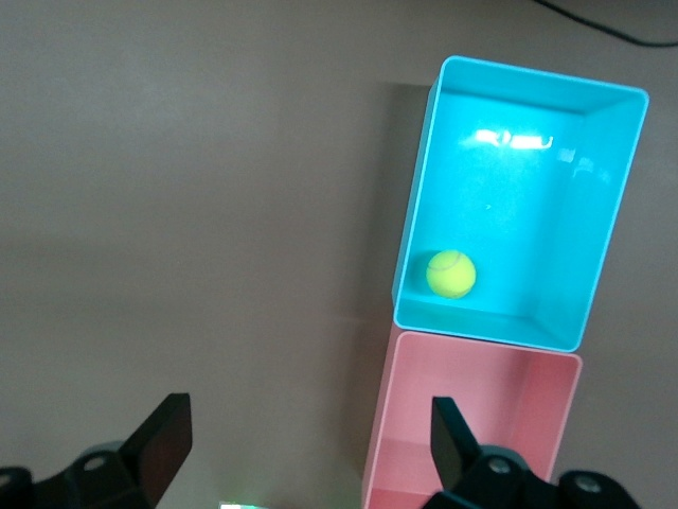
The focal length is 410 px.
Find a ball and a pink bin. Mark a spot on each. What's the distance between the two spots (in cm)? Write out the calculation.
Ball: pixel (450, 270), depth ≈ 54.1 cm
Pink bin: pixel (512, 392), depth ≈ 63.5 cm
Difference in the image plane ≈ 22.9 cm
Depth difference = 63.5 - 54.1 = 9.4 cm
Straight-line distance = sqrt(difference in the image plane^2 + depth difference^2) = sqrt(22.9^2 + 9.4^2) = 24.8 cm
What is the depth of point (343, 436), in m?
0.650
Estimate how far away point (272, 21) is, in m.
0.533
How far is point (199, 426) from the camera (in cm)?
64.5
